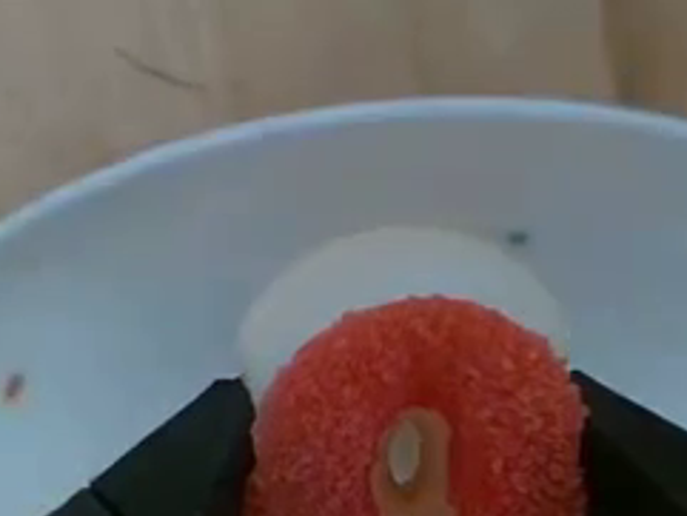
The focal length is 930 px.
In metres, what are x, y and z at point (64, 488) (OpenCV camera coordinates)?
(-0.038, 0.031, 0.123)

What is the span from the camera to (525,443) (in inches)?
3.53

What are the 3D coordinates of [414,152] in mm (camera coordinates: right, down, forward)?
(8, -12, 104)

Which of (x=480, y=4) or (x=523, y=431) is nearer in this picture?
(x=523, y=431)

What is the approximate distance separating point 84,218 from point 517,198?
0.165 ft

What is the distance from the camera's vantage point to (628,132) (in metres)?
0.101

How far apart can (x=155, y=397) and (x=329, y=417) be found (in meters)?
0.038

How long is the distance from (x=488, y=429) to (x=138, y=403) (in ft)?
0.164

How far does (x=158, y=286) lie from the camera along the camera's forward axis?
11.2cm

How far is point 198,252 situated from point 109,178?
0.014 m

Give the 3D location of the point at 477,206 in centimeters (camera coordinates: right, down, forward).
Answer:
(1.5, -0.6, 10.8)

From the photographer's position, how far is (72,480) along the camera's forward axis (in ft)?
0.403

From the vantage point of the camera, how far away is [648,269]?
0.362 feet

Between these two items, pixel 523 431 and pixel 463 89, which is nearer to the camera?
pixel 523 431

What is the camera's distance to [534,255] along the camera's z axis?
4.36 inches

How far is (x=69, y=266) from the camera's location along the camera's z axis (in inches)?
4.30

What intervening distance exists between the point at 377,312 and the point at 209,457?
0.073 ft

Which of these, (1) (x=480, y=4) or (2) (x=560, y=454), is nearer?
(2) (x=560, y=454)

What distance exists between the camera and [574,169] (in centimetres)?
10.4

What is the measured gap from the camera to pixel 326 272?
107 mm
